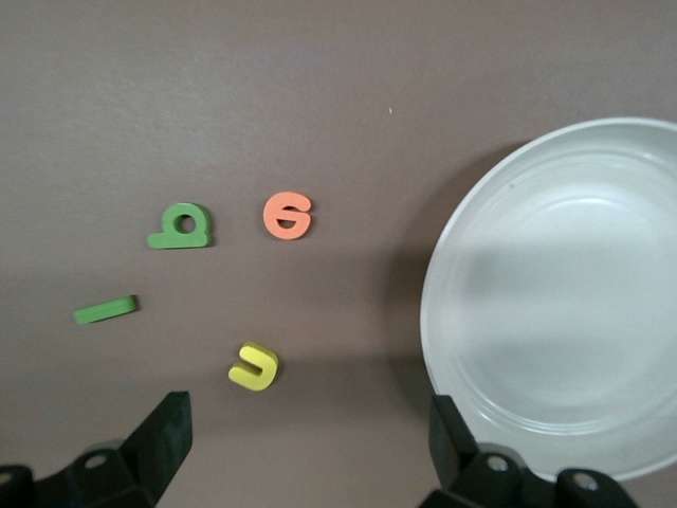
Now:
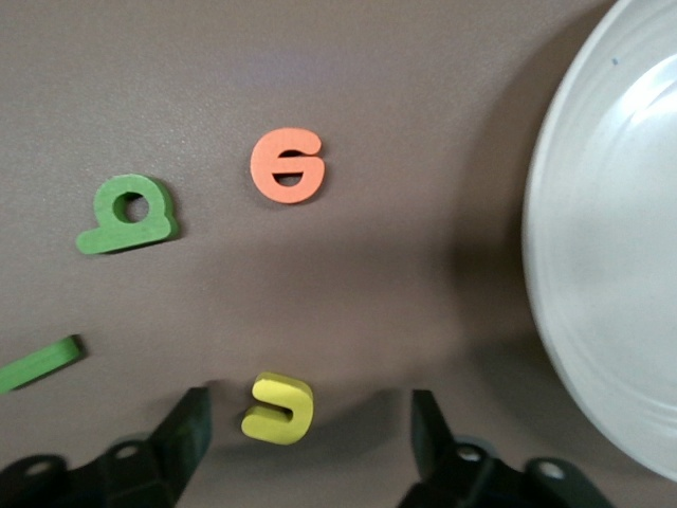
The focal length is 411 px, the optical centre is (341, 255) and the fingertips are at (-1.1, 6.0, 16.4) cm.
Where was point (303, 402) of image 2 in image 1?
[270, 365]
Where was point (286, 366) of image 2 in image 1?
[264, 340]
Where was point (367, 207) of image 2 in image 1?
[334, 249]
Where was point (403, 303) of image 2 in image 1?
[348, 312]
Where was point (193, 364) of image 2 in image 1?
[205, 328]
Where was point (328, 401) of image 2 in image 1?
[288, 367]
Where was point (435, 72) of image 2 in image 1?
[395, 170]
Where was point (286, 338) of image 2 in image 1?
[267, 322]
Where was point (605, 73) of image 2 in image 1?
[503, 192]
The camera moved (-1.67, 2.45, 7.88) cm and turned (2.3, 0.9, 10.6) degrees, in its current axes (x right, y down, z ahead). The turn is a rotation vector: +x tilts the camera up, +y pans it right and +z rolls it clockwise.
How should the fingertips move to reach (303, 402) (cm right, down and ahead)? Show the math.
In image 1: (270, 365)
Lens distortion: small, but the point shifts too little to triangulate reliably
Estimated depth ~ 15.0 cm
Right of the camera = (x - centre x) * depth / focal length = (303 - 341) * 15.0 / 411 = -1.4 cm
Down from the camera = (y - centre y) * depth / focal length = (402 - 255) * 15.0 / 411 = 5.4 cm
Offset = (right, down, depth) - fingertips = (-1.4, 5.4, 15.0) - (-1.1, 6.0, 16.4) = (-0.3, -0.6, -1.4) cm
Would closing now pinch that exact spot? yes
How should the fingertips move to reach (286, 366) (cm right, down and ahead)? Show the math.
In image 1: (264, 340)
Lens distortion: small
Without the rotation = (264, 340) rotated by (-2.3, -0.9, -10.6) degrees = (275, 371)
Parallax in x = 275 - 286 = -11 px
Pixels from centre = 275 - 341 = -66 px
Depth = (focal length * move right - pixels from centre * move ahead) / parallax = (411 * (-1.67) - (-66) * 7.88) / (-11) = (-686.37 - (-520.08)) / (-11) = -166.29 / (-11) = 15.1 cm
Right of the camera = (x - centre x) * depth / focal length = (286 - 341) * 15.1 / 411 = -2.0 cm
Down from the camera = (y - centre y) * depth / focal length = (366 - 255) * 15.1 / 411 = 4.1 cm
Offset = (right, down, depth) - fingertips = (-2.0, 4.1, 15.1) - (-1.1, 6.0, 16.4) = (-0.9, -1.9, -1.3) cm
Would closing now pinch that exact spot? no
